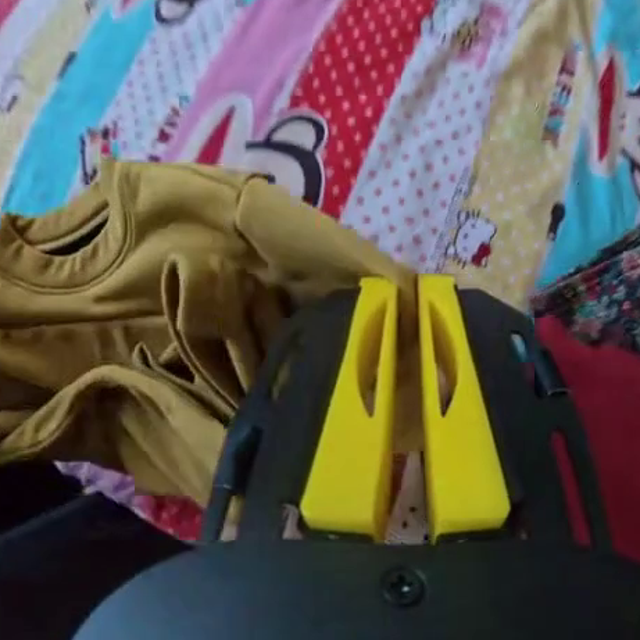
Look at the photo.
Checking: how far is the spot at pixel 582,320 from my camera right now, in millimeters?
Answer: ~331 millimeters.
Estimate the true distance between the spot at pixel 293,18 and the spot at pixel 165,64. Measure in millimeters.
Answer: ~162 millimeters.
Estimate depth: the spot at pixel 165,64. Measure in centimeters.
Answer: ~39.5 centimeters.
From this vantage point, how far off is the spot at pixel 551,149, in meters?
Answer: ~0.338 meters.
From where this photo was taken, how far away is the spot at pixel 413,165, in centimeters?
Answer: ~36.4 centimeters.
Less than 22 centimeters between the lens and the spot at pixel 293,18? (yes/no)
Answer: No.
